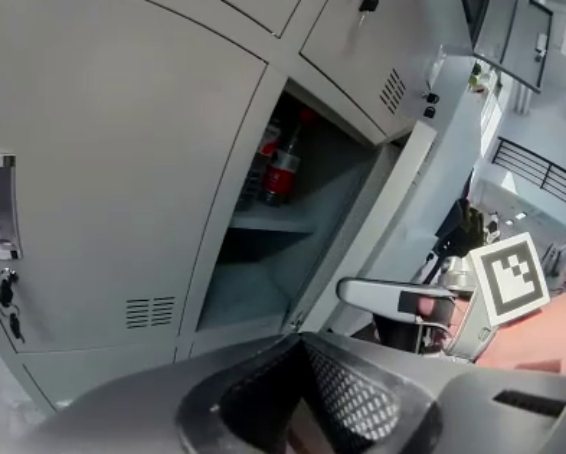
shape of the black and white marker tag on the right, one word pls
square

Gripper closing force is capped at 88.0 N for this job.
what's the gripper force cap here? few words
88.0 N

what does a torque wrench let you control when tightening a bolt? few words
The tightening torque applied

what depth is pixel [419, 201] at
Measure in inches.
25.7

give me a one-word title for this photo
Lockers

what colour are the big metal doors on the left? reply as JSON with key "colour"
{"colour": "grey"}

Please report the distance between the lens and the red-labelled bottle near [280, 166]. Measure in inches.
18.1

